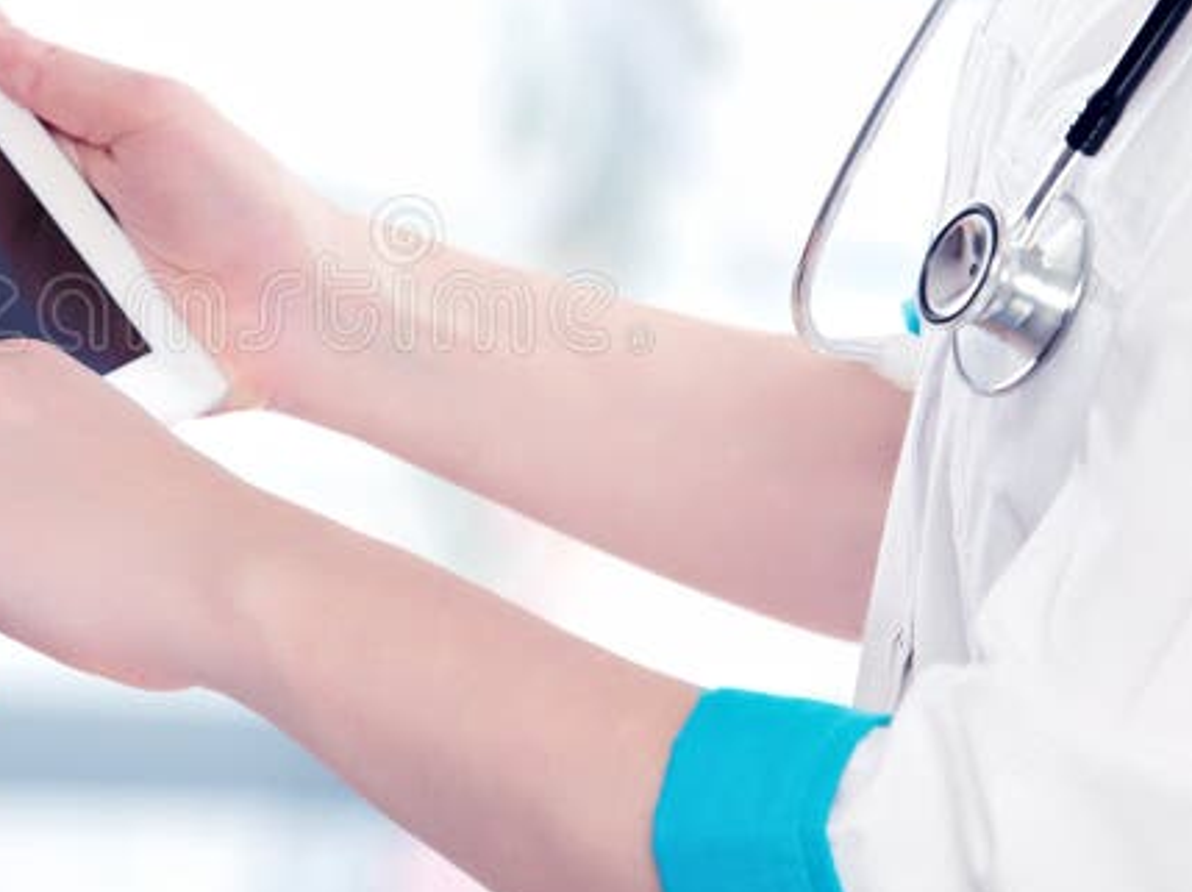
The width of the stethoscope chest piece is 4.3 centimetres.
